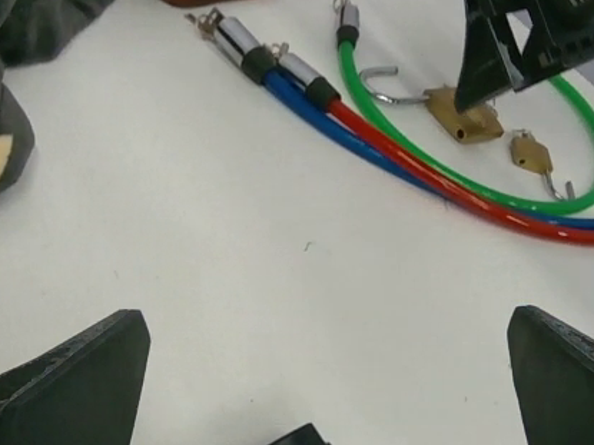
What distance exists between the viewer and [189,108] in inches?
18.20

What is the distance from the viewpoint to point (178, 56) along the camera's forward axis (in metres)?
0.501

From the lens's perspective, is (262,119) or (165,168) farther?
(262,119)

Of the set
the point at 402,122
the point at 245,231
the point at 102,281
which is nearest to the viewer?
the point at 102,281

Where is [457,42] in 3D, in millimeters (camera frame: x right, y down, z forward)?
(179, -200, 684)

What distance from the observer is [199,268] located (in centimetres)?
36.7

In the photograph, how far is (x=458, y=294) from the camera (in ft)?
1.368

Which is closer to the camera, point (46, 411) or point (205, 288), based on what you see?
point (46, 411)

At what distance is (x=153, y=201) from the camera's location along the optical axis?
1.283 feet

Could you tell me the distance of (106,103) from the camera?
17.23 inches

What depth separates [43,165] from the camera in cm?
38.3

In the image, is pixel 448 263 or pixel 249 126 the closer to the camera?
pixel 448 263

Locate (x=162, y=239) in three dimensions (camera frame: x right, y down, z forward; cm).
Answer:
(-7.9, 1.0, 37.3)

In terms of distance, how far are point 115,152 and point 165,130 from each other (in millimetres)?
43

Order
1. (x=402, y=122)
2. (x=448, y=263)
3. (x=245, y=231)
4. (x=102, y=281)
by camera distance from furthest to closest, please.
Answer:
(x=402, y=122) → (x=448, y=263) → (x=245, y=231) → (x=102, y=281)

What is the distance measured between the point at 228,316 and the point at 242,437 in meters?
0.070

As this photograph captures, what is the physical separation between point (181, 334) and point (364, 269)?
13.1 centimetres

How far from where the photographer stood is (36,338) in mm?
308

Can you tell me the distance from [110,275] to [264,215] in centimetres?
11.0

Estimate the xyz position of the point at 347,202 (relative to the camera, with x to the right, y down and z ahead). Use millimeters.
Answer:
(36, -14, 445)

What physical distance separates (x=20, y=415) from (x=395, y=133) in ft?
1.459

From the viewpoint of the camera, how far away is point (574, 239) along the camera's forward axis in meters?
0.490

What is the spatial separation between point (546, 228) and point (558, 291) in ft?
0.186
